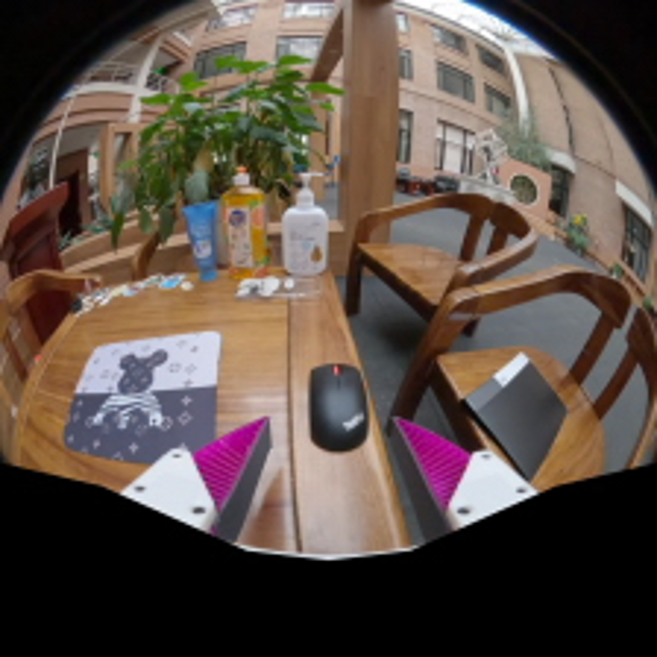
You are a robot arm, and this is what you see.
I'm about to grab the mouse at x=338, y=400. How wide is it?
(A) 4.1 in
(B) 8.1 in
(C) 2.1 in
C
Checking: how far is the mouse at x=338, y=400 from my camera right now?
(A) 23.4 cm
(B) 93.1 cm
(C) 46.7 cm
A
